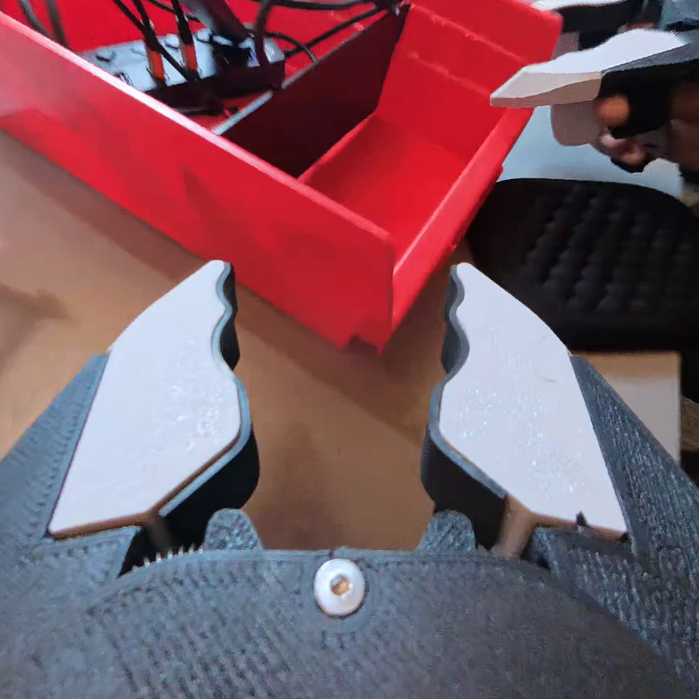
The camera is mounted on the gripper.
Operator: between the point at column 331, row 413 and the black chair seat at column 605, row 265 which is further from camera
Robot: For the point at column 331, row 413 versus the black chair seat at column 605, row 265, the deeper object is the black chair seat at column 605, row 265.
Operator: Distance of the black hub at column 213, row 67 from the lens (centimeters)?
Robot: The black hub at column 213, row 67 sits 22 cm from the camera.
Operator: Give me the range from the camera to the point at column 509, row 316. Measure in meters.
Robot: The camera is separated from the point at column 509, row 316 by 0.10 m.
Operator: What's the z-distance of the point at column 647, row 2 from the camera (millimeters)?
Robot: From the lens, the point at column 647, row 2 is about 225 mm away.
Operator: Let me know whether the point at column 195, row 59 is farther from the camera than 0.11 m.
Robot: Yes
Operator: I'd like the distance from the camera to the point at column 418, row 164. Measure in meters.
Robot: Seen from the camera, the point at column 418, row 164 lies at a depth of 0.29 m.
